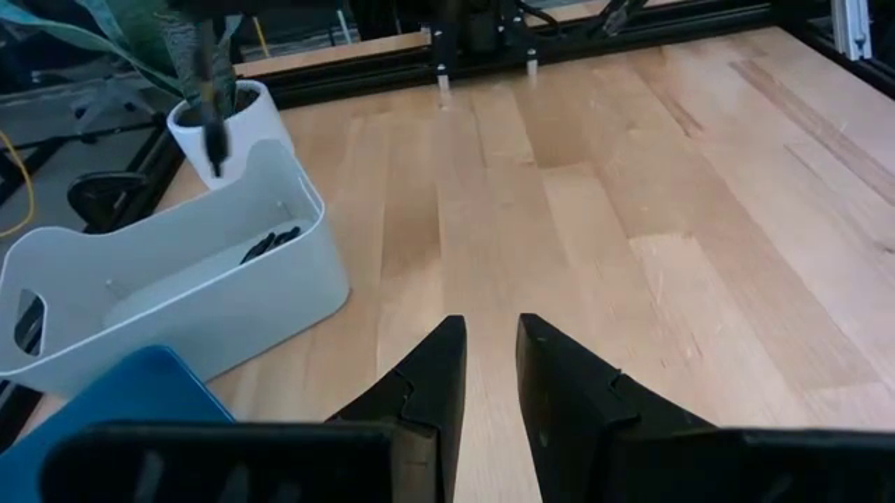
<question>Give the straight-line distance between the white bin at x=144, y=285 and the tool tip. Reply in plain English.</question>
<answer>The gap is 0.373 meters.</answer>
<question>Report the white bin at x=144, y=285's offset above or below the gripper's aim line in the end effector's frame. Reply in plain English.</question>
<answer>You'd move 0.095 meters down.</answer>
